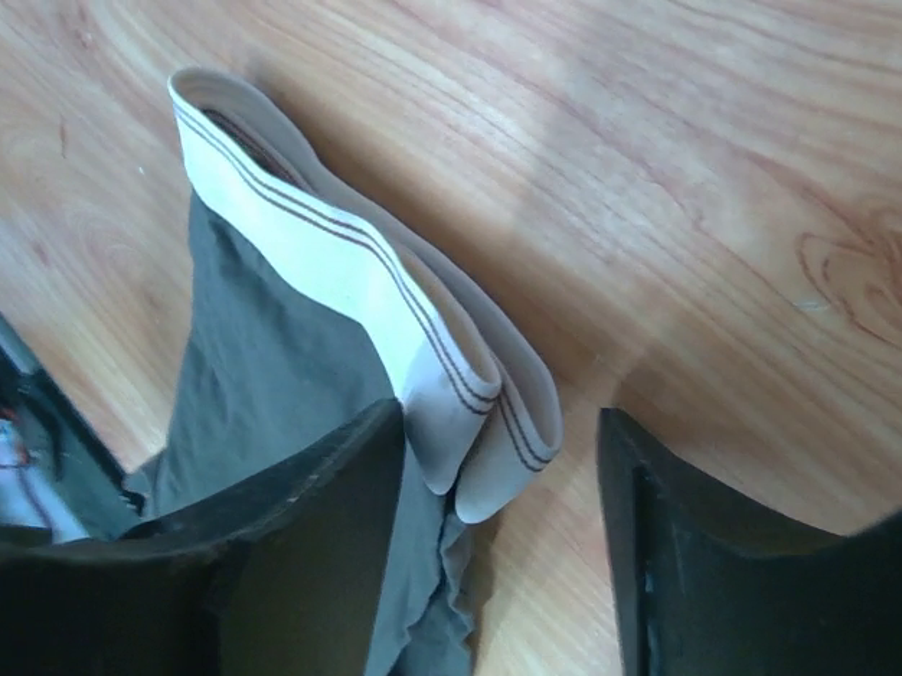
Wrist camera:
Would lining up on the grey cloth near (281, 374) mean heading right?
no
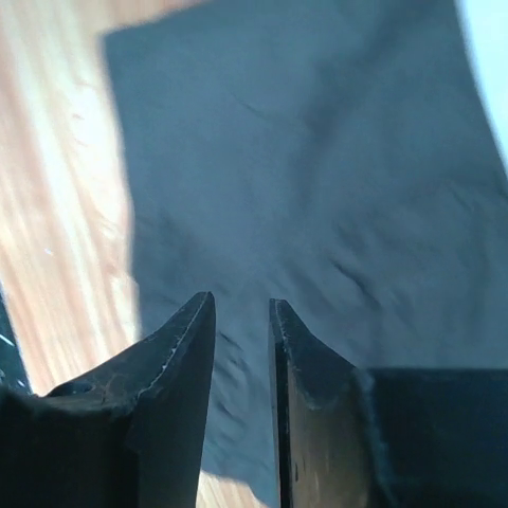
Would lining up on the cloth near (323, 196) mean heading right?
yes
